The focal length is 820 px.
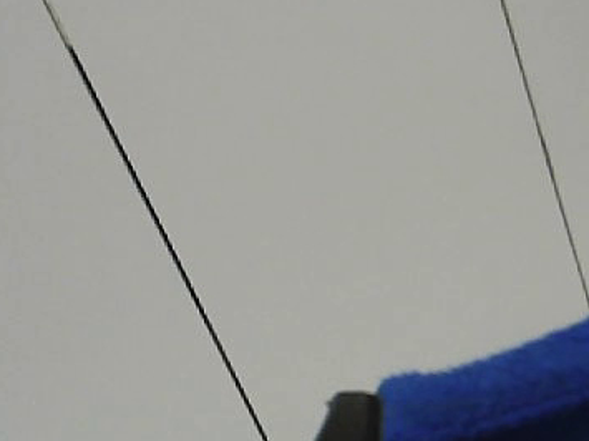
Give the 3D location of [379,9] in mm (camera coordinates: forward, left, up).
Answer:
(776, -80, 200)

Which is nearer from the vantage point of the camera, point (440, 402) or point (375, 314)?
point (440, 402)

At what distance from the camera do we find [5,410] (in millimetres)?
790

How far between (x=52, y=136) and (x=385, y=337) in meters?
0.384

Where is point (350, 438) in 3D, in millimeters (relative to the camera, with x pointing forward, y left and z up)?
(99, -7, -27)

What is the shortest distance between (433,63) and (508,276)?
0.816 ft

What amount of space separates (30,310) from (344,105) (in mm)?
345

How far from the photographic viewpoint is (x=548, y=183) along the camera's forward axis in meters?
0.863

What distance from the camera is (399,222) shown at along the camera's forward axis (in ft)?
2.737

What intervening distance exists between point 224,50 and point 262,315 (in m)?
0.262

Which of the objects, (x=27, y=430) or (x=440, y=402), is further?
(x=27, y=430)

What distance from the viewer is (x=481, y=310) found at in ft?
2.890

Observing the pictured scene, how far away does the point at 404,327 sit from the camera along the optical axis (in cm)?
86.5

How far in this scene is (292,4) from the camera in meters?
0.757

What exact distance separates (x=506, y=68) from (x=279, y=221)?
0.278 m

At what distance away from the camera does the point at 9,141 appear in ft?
2.402

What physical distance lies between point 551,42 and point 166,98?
387 mm

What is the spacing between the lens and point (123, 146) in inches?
29.76

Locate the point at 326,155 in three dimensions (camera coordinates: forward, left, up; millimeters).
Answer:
(800, -31, 64)

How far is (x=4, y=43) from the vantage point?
28.09 inches
